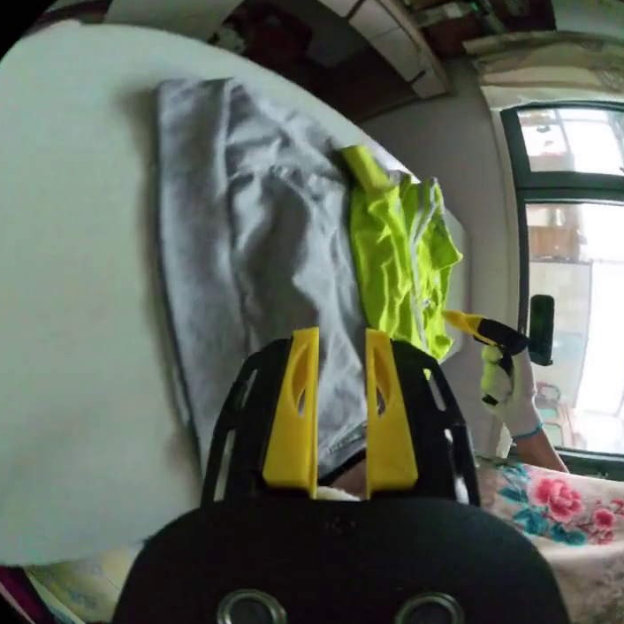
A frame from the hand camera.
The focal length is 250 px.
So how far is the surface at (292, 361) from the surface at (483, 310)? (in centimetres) 98.1 cm
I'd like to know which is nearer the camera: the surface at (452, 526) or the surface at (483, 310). the surface at (452, 526)
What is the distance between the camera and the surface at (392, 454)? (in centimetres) 6.2 cm
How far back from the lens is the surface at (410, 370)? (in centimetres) 9.0 cm
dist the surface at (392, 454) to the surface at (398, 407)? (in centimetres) 1.8 cm
